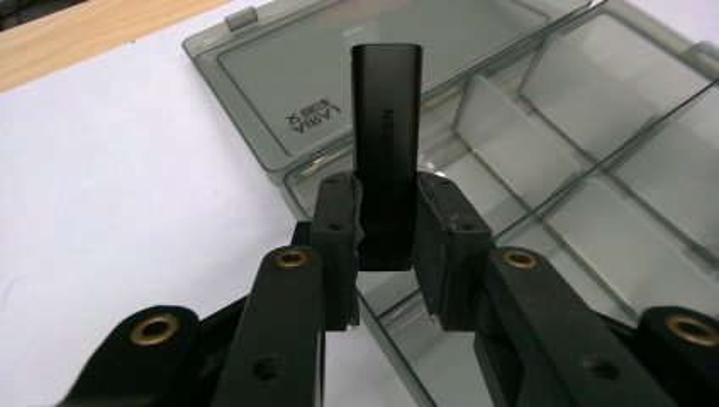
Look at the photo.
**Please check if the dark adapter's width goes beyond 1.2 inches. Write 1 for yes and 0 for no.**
0

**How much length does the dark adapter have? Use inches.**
2.6 inches

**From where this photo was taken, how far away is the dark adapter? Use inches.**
3.7 inches

